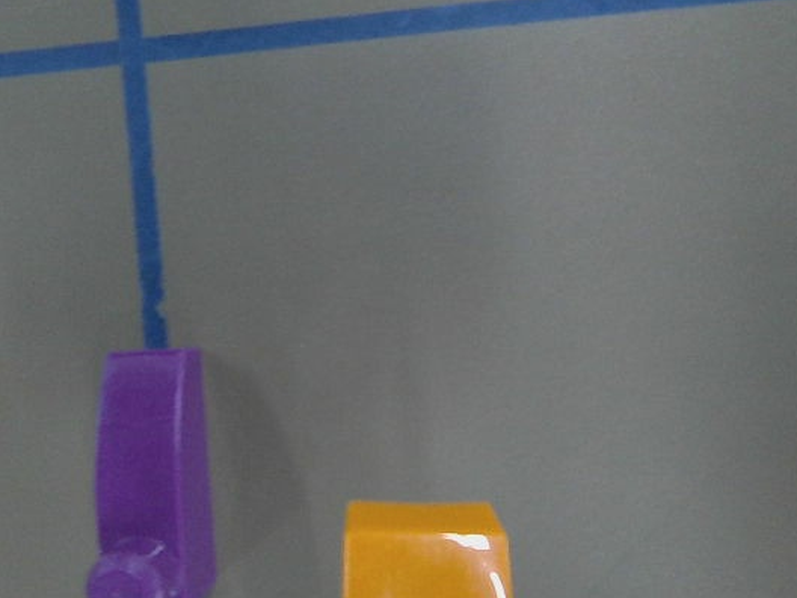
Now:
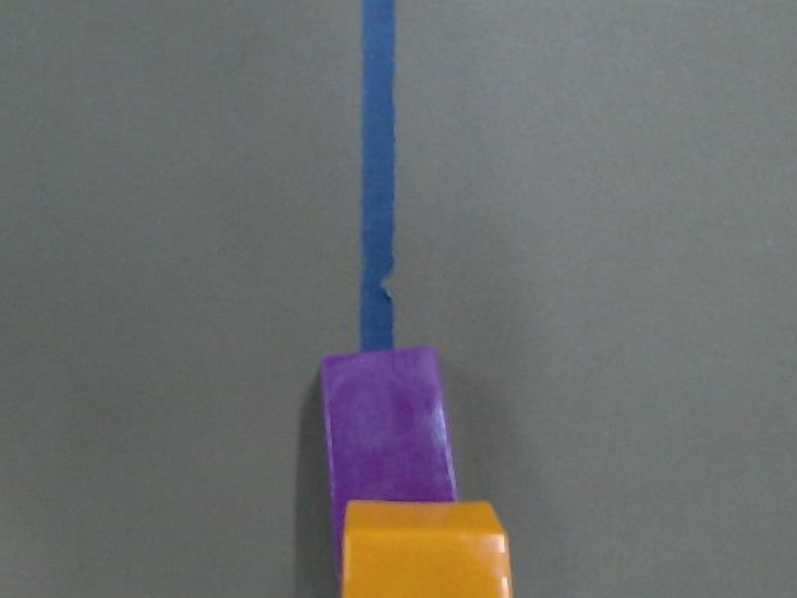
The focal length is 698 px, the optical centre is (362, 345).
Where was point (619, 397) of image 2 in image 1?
[333, 377]
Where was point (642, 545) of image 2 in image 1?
[357, 483]
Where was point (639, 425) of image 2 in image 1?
[348, 396]
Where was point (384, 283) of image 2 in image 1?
[157, 308]
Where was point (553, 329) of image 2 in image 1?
[281, 331]
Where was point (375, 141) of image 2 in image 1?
[142, 204]
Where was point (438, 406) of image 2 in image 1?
[171, 397]
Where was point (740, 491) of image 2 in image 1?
[425, 439]
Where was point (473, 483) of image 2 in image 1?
[233, 447]
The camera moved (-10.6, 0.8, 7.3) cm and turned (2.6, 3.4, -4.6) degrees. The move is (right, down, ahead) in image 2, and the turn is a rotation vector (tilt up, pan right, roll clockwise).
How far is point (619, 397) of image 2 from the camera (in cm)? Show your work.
Same point in image 1: (333, 377)
Lens distortion: small
With the camera's turn undone = (333, 377) rotated by (-2.6, -3.4, 4.6) degrees = (287, 405)
Parallax in x = 287 − 619 = -332 px
Pixels from centre = 287 − 362 = -75 px
Depth = (focal length × move right − pixels from centre × move ahead) ÷ parallax = (698 × (-10.6) − (-75) × 7.3) ÷ (-332) = (-7398.8 − (-547.5)) ÷ (-332) = -6851.3 ÷ (-332) = 20.6 cm
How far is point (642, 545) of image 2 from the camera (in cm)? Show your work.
Same point in image 1: (357, 483)
Lens distortion: small
With the camera's turn undone = (357, 483) rotated by (-2.6, -3.4, 4.6) degrees = (303, 514)
Parallax in x = 303 − 642 = -339 px
Pixels from centre = 303 − 362 = -59 px
Depth = (focal length × move right − pixels from centre × move ahead) ÷ parallax = (698 × (-10.6) − (-59) × 7.3) ÷ (-339) = (-7398.8 − (-430.7)) ÷ (-339) = -6968.1 ÷ (-339) = 20.6 cm
